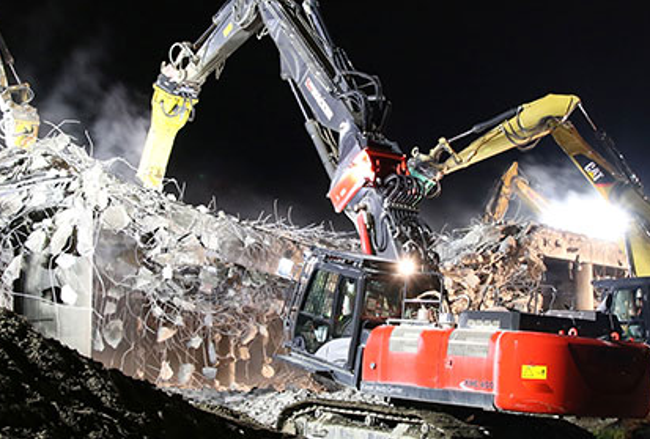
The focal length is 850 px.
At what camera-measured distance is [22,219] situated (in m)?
10.1

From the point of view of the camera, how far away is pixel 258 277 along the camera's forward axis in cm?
1285

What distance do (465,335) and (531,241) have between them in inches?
523

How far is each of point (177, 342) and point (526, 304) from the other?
32.2 ft

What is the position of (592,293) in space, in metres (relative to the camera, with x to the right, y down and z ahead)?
(7.20, 1.99, 23.01)

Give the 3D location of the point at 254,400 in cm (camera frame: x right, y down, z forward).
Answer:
(-90, 230, 1076)

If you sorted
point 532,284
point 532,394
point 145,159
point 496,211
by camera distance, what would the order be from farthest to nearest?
point 496,211, point 532,284, point 145,159, point 532,394

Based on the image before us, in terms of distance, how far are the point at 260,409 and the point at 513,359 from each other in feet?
12.3

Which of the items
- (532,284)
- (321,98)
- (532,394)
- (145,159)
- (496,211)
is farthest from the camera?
(496,211)

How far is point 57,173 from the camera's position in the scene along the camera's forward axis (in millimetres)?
9607

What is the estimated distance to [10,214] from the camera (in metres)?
9.85

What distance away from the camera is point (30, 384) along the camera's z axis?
183 inches

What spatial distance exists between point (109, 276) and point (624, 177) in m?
10.2

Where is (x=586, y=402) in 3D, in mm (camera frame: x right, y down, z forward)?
(2389, 1671, 7834)

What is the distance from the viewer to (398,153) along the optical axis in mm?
10204

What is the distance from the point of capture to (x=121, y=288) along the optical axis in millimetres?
11376

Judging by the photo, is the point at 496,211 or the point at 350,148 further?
the point at 496,211

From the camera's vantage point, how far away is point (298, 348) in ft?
32.7

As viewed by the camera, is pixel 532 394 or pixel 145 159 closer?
pixel 532 394

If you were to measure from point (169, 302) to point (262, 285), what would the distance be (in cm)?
165

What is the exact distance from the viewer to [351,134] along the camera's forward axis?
33.7 ft

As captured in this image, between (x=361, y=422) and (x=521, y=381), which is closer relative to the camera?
(x=521, y=381)

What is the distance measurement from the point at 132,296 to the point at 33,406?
7.22 meters
